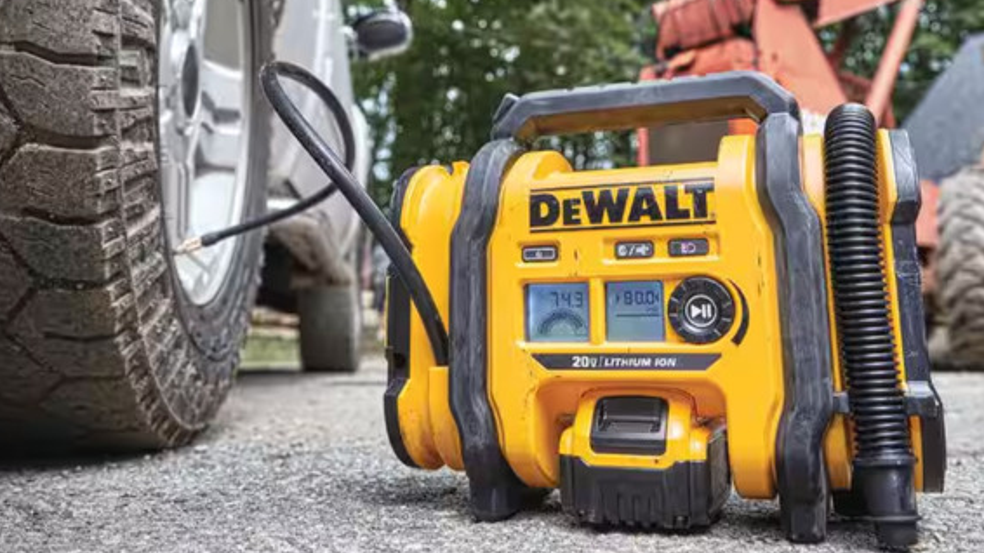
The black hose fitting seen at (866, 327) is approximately 0.028 metres in width.
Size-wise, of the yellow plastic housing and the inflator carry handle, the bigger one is the yellow plastic housing.
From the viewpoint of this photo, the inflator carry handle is 0.871 metres away.
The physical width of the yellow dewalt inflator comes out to 0.304 metres.
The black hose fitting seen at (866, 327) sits 0.771 metres from the camera.
